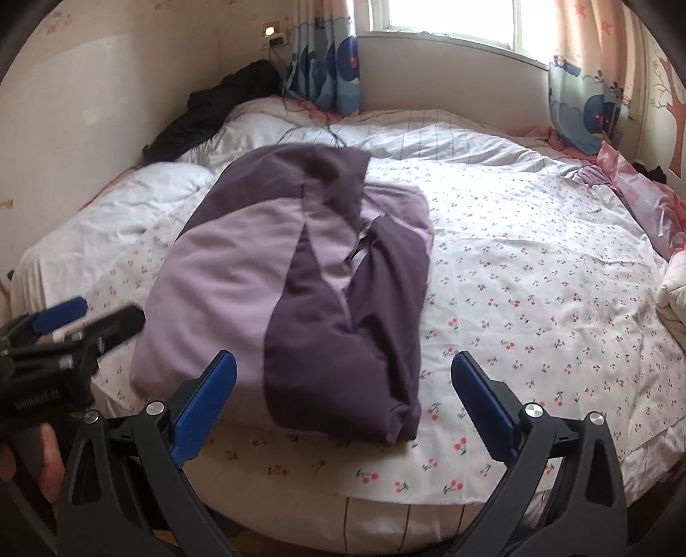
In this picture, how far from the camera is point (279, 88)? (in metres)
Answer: 0.897
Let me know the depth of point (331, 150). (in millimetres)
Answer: 272
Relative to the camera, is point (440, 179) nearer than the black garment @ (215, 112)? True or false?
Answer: True.
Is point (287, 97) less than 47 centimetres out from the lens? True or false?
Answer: False.
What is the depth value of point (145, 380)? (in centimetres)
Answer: 16.7
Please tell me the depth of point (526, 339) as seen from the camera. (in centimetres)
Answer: 25.1
